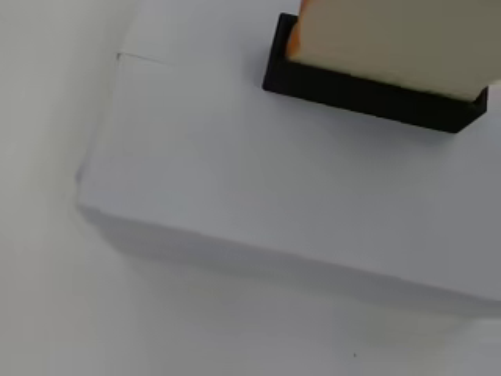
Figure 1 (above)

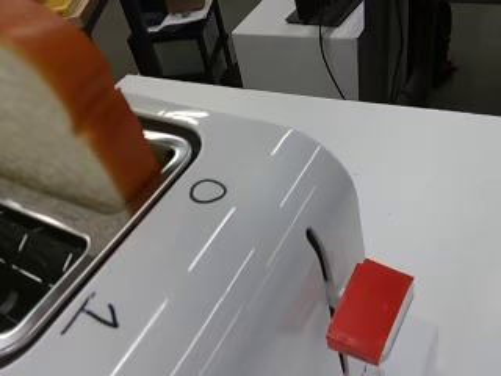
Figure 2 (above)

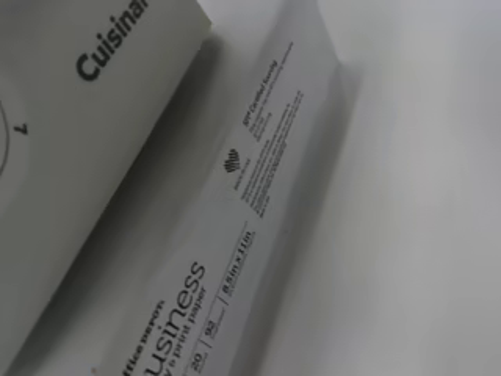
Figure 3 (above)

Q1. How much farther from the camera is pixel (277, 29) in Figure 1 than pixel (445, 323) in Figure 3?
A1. 0.112 m

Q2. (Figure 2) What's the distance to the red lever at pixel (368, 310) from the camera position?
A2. Approx. 0.161 m

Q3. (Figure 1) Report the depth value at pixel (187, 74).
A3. Approx. 0.276 m

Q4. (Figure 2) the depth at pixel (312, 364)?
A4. Approx. 0.177 m

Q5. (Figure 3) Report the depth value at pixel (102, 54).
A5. Approx. 0.145 m

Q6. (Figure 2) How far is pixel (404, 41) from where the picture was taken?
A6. Approx. 1.566 m

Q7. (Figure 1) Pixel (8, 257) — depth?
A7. Approx. 0.333 m

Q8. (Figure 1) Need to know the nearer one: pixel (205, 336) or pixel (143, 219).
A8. Pixel (143, 219)

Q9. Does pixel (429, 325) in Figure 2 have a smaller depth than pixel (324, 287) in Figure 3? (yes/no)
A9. No

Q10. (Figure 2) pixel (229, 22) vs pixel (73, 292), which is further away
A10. Pixel (229, 22)

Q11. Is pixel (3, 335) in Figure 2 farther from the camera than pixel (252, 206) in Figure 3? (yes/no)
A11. No

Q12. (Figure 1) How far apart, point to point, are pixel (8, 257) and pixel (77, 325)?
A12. Approx. 0.068 m

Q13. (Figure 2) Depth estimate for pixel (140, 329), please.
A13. Approx. 0.127 m

